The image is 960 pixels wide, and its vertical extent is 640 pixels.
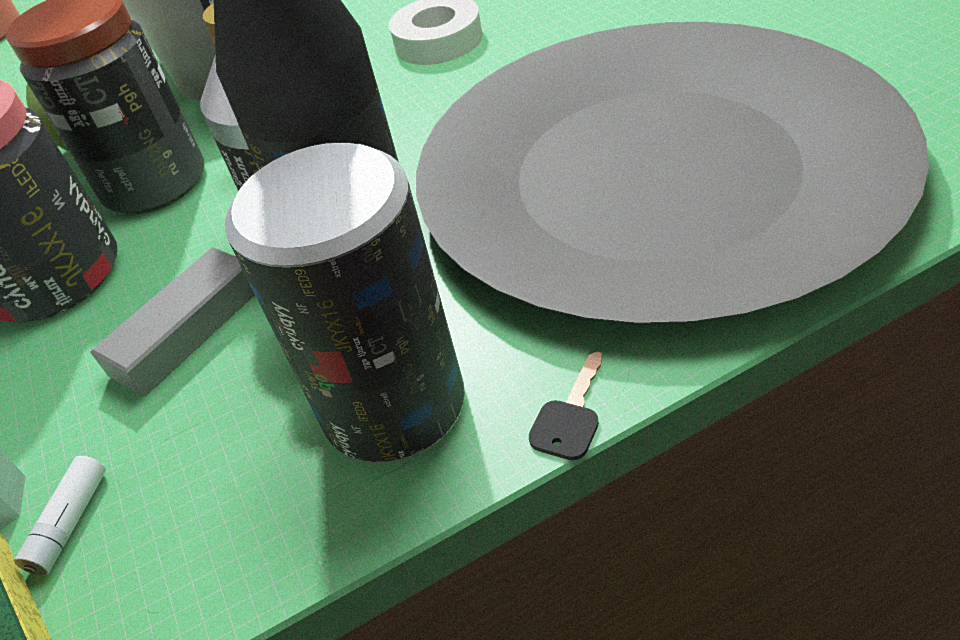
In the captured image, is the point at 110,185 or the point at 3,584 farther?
the point at 110,185

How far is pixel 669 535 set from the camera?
133.4 cm

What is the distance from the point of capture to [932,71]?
0.486 metres

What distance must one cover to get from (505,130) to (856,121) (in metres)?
0.193

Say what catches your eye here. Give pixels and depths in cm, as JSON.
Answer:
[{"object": "plate", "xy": [672, 171], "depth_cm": 45.5}]

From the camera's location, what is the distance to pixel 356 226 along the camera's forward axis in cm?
27.3

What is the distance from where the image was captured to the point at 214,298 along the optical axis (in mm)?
422

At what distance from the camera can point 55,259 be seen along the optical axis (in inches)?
17.28

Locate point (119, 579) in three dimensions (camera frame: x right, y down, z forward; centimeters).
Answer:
(-14.6, 10.5, 33.8)

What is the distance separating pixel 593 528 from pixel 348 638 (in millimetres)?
424

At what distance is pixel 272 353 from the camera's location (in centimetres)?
41.4

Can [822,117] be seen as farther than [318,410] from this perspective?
Yes

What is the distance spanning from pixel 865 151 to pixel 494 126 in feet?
0.668

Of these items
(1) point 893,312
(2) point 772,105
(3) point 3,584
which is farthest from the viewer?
(2) point 772,105

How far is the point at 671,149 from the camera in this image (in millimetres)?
468

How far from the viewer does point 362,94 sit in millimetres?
333

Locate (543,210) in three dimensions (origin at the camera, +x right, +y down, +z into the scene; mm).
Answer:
(34, -59, 450)

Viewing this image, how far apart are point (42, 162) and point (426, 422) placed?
0.245 metres
